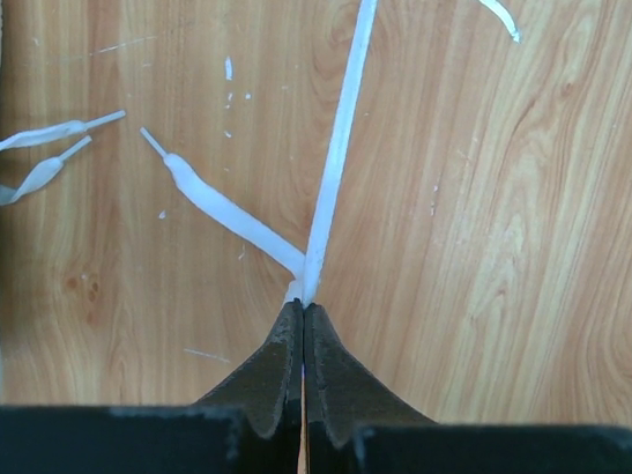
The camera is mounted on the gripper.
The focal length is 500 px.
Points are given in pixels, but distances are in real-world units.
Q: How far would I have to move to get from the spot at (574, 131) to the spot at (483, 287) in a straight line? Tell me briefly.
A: ~7.5 cm
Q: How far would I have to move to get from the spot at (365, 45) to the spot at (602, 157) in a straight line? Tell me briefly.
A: ~10.8 cm
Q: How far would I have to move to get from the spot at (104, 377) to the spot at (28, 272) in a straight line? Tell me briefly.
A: ~6.4 cm
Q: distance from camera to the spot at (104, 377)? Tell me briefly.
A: 24.9 cm from the camera.
